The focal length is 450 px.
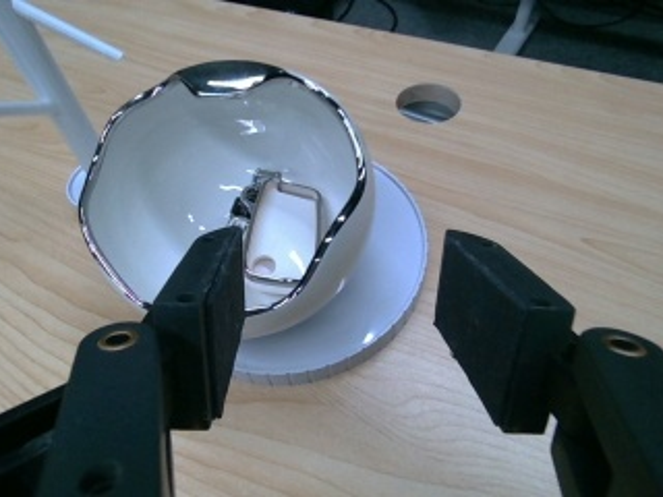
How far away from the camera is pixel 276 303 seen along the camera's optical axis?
182 millimetres

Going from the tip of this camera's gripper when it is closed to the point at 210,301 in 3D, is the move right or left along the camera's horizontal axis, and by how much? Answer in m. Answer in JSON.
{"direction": "left", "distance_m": 0.023}

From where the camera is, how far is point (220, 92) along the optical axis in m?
0.195

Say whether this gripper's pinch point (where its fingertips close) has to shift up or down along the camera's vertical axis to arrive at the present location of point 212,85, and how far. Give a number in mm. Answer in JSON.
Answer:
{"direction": "up", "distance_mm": 78}

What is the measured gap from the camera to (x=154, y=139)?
22.8 cm

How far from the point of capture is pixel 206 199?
0.847 ft

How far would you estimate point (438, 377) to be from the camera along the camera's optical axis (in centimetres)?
23.3

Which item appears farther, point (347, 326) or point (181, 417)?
point (347, 326)

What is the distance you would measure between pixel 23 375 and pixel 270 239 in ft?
0.531

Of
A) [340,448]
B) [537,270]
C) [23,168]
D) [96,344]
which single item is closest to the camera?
[96,344]

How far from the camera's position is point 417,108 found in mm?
381

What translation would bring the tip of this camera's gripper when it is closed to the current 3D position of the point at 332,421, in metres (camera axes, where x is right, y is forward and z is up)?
(-0.002, 0.110, -0.079)

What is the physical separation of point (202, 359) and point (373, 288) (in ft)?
0.595

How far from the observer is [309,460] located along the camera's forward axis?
0.698 ft

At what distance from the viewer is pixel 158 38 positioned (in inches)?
17.39

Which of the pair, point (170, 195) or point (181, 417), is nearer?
point (181, 417)

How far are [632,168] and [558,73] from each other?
0.108 m

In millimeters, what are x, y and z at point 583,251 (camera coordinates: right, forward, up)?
(147, 271, -2)

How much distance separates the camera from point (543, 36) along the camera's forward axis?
4.796 ft

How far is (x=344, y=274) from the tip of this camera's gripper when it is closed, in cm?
9.0

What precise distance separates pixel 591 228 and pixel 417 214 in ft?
0.346

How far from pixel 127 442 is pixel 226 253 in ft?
0.153

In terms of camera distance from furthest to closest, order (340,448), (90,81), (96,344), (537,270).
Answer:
1. (90,81)
2. (537,270)
3. (340,448)
4. (96,344)

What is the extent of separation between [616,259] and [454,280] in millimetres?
218

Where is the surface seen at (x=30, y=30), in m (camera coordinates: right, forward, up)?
(-0.156, 0.223, 0.113)

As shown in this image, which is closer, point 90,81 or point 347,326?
point 347,326

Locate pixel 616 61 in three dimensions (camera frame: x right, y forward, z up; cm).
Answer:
(83.8, 137.0, 55.4)
